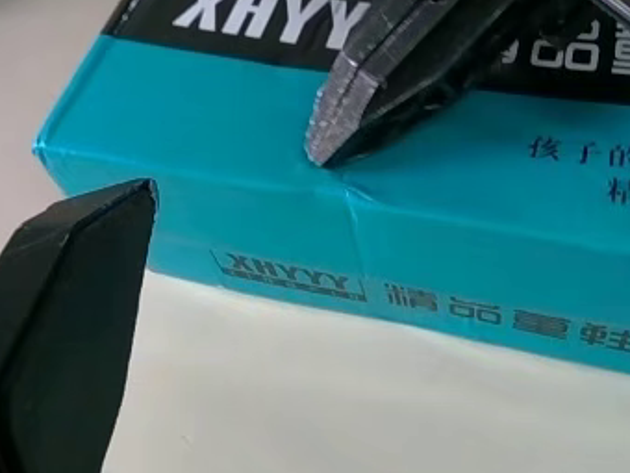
Distance of pixel (369, 212) from the lens?
a) 7.5 in
b) 3.1 in
c) 4.8 in
a
What distance is the shoebox near (306, 75) from the camera at?
a) 8.4 in
b) 4.3 in
a
Distance of pixel (495, 397) from the lens?
a) 18.4 in
b) 1.9 in
c) 4.0 in
d) 8.6 in
d
How far off is pixel (467, 292) from whoever took this picture?
a) 8.3 in
b) 11.8 in
c) 16.9 in
d) 5.8 in
a
i need the depth for pixel (373, 446)
a) 8.7 in
b) 14.3 in
c) 5.3 in
a
how far is pixel (369, 212) from pixel (315, 204) in real life
0.6 in.
How far does pixel (141, 4) lie from the point of view of this shot?
a) 4.0 in
b) 6.2 in
c) 9.6 in
d) 14.9 in
c
